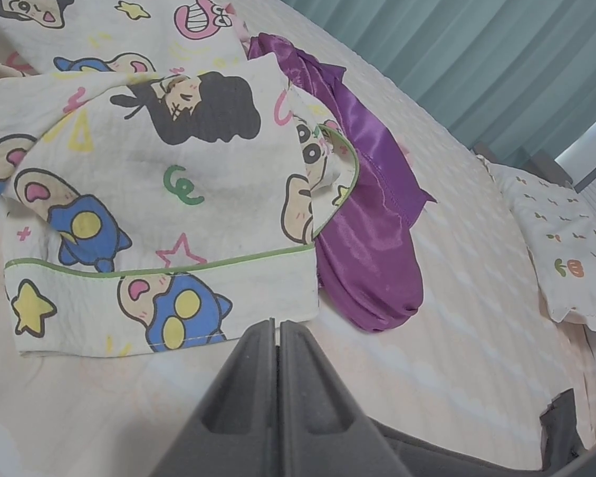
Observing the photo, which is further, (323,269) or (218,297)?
(323,269)

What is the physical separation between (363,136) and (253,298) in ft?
0.47

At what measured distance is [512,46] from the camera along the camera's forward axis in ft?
2.76

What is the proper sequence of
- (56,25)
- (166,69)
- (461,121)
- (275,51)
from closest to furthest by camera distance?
1. (56,25)
2. (166,69)
3. (275,51)
4. (461,121)

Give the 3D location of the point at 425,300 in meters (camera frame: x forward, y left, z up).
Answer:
(0.247, -0.119, -0.060)

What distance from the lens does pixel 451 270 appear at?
0.31m

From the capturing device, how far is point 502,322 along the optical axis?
0.32 m

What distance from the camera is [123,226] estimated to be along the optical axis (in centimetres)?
11.0

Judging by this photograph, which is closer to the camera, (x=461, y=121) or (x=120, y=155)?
(x=120, y=155)

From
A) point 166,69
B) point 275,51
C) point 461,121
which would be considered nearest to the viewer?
point 166,69

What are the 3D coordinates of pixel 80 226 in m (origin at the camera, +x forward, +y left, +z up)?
(0.099, 0.094, 0.002)

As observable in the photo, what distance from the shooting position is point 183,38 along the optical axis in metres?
0.15

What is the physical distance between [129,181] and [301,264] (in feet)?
0.30

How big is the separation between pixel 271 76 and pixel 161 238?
0.10 m

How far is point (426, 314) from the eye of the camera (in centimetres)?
23.7

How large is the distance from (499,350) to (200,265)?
0.34 meters

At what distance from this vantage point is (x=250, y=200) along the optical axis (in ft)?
0.43

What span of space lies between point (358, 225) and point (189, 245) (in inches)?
4.12

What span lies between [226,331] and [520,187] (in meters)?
0.98

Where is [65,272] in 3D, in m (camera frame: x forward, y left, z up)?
(0.098, 0.102, -0.019)

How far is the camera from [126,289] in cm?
11.3

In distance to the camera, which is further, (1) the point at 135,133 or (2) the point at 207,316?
(2) the point at 207,316

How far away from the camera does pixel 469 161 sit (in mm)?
760
